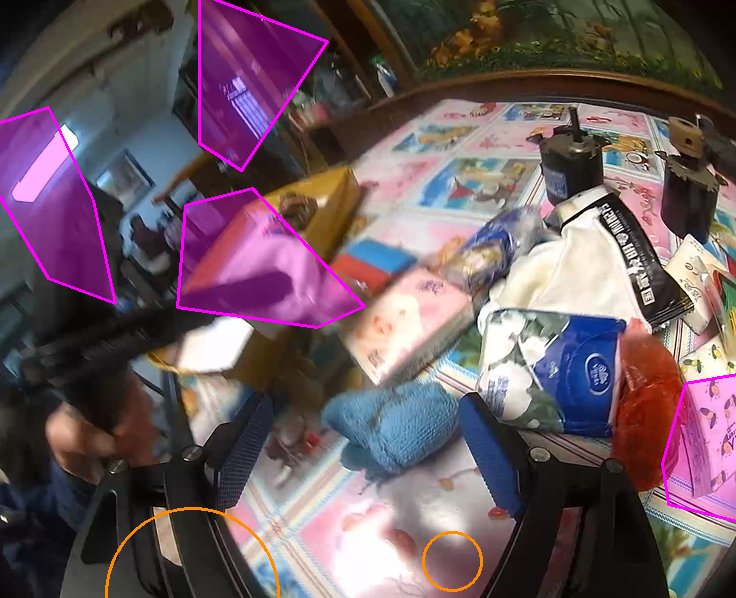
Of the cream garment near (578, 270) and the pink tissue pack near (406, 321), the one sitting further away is the pink tissue pack.
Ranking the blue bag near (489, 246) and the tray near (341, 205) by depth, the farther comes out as the tray.
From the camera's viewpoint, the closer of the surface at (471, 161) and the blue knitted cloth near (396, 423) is the blue knitted cloth near (396, 423).
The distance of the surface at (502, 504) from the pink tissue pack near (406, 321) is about 122 millimetres.
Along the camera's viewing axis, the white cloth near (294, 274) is 156 millimetres out.
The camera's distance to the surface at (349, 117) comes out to 1445 millimetres.
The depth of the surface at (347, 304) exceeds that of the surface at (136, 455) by 136 millimetres.
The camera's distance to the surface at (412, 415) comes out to 117 millimetres.
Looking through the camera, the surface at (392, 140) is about 496 millimetres away.
